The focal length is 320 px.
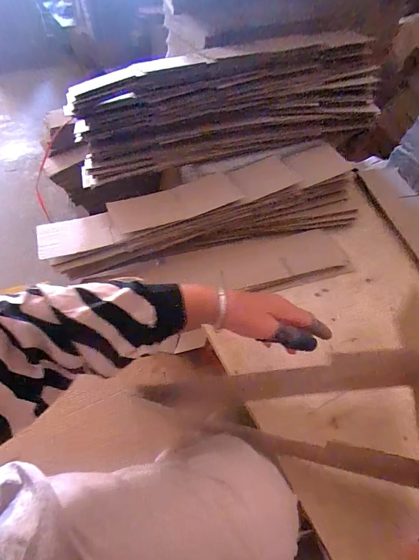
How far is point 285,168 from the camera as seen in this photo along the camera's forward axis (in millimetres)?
718

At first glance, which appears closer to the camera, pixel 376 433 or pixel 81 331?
pixel 81 331

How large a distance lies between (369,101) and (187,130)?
429 mm

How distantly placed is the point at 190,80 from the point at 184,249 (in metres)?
0.313

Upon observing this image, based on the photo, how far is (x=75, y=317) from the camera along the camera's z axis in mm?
329

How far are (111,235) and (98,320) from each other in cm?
26.9

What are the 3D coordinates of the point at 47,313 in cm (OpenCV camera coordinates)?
(-16.6, 3.5, 32.9)

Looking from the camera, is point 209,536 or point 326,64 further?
point 326,64

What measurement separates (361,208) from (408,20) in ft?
1.970

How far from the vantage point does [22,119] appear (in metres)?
2.034

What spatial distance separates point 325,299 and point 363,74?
550 millimetres

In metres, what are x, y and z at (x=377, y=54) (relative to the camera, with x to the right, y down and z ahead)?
(0.484, -0.650, 0.924)

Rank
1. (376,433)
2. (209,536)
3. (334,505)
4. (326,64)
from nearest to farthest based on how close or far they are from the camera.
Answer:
(209,536) < (334,505) < (376,433) < (326,64)

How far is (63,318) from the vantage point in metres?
0.329

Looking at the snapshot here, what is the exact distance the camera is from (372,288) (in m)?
0.617

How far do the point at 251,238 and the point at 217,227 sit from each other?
0.090 meters

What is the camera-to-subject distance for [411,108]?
1.141 m

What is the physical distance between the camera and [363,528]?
1.259ft

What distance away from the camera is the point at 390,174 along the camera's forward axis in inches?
32.15

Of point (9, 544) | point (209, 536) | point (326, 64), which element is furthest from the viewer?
point (326, 64)

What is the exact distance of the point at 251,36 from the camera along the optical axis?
0.676 m

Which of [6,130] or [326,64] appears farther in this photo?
[6,130]

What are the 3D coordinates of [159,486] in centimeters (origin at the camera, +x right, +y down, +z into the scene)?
(-4.7, 19.6, 30.3)
